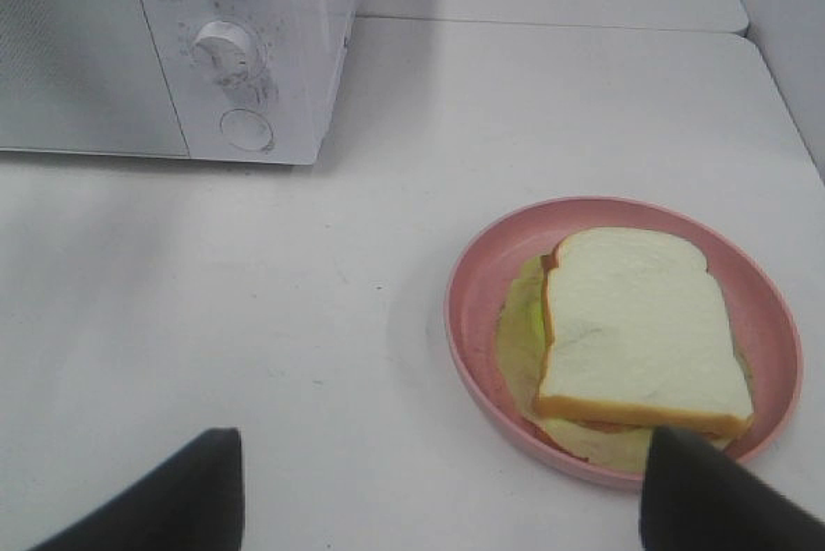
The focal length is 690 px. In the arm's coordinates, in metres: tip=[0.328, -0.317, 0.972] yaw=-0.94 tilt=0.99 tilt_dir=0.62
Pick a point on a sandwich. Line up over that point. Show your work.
Sandwich: pixel (636, 325)
Spot straight below the gripper: below the picture
Error right in the picture: about 0.115 m
Error up in the picture: about 0.165 m
Picture right, in the arm's axes = (cos(yaw), sin(yaw)) = (cos(-0.94), sin(-0.94)) = (0.590, -0.808)
Picture up, in the arm's axes = (-sin(yaw), cos(yaw)) = (0.808, 0.590)
Move = error right * picture right + error up * picture up = 0.115 * (0.590, -0.808) + 0.165 * (0.808, 0.590) = (0.201, 0.004) m
New position = tip + move = (0.328, -0.317) + (0.201, 0.004) = (0.529, -0.313) m
Distance to move = sqrt(0.201^2 + 0.004^2) = 0.201 m
Already lined up (within 0.02 m)? 0.201 >= 0.02, so no
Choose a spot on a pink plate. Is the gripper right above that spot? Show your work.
Pink plate: pixel (481, 268)
Spot straight below the gripper: below the picture
Error right in the picture: about 0.036 m
Error up in the picture: about 0.235 m
Picture right, in the arm's axes = (cos(yaw), sin(yaw)) = (cos(-0.94), sin(-0.94)) = (0.590, -0.808)
Picture up, in the arm's axes = (-sin(yaw), cos(yaw)) = (0.808, 0.590)
Move = error right * picture right + error up * picture up = 0.036 * (0.590, -0.808) + 0.235 * (0.808, 0.590) = (0.211, 0.110) m
New position = tip + move = (0.328, -0.317) + (0.211, 0.110) = (0.539, -0.207) m
Distance to move = sqrt(0.211^2 + 0.110^2) = 0.238 m
Lined up (within 0.02 m)? 0.238 >= 0.02, so no
